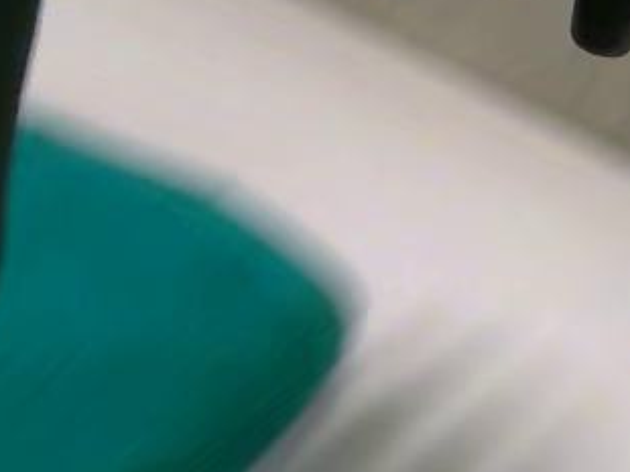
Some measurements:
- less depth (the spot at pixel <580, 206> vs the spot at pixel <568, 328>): The spot at pixel <568, 328>
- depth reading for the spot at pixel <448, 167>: 530 mm
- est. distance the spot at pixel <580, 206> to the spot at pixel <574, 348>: 164 mm
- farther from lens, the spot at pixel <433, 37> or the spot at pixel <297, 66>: The spot at pixel <433, 37>
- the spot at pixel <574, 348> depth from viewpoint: 392 mm
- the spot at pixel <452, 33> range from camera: 698 mm
